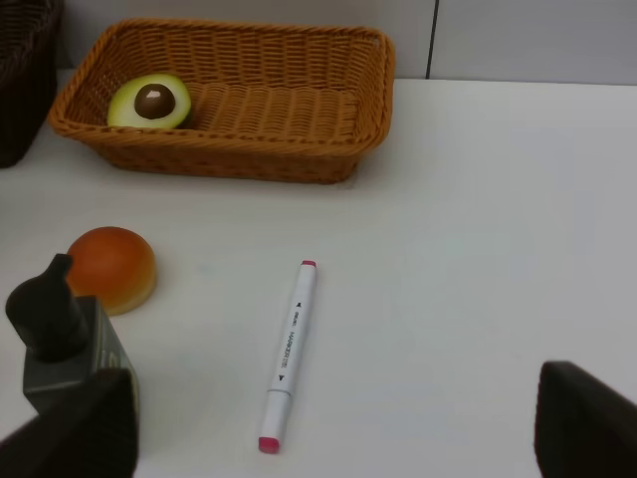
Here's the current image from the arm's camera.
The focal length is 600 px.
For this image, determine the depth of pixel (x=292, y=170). In this image, the depth of pixel (x=292, y=170) is roughly 53.7 centimetres.
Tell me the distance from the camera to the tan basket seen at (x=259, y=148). The tan basket seen at (x=259, y=148) has a depth from the camera of 49.4 centimetres.
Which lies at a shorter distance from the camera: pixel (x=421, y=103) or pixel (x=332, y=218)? Between pixel (x=332, y=218) and pixel (x=421, y=103), the nearer to the camera turns out to be pixel (x=332, y=218).
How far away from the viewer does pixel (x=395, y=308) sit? Relative to the camera, pixel (x=395, y=308) sits at a depth of 46.1 centimetres.
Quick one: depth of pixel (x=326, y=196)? From where the picture was taken, pixel (x=326, y=196) is about 54.6 centimetres away.
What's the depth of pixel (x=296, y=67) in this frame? The z-distance from the camera to pixel (x=296, y=67) is 64.0 centimetres.
